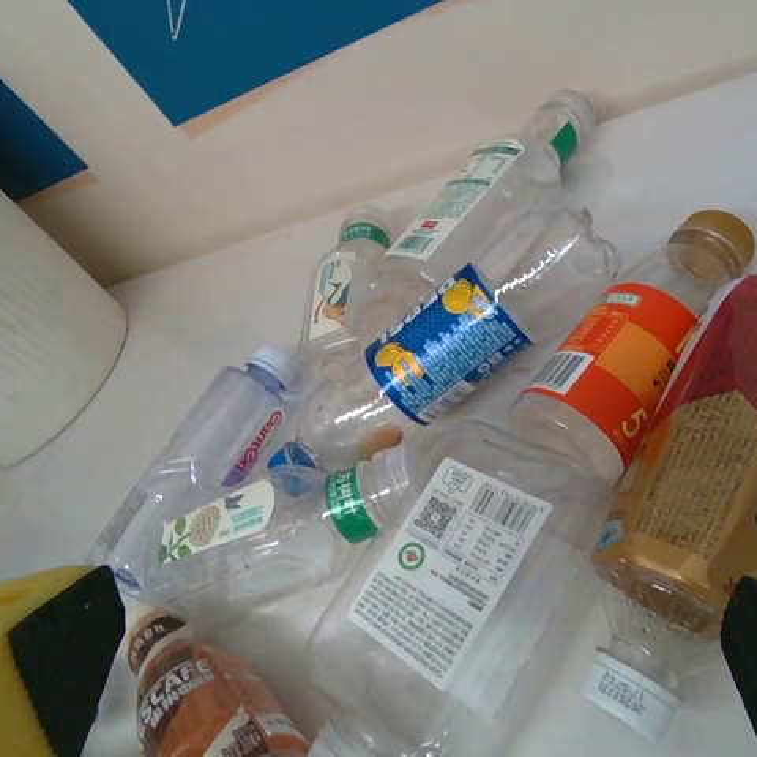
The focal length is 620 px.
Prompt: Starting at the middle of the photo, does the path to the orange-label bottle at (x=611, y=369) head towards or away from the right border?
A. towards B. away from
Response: A.

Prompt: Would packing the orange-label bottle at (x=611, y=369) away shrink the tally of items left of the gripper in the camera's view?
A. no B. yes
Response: A.

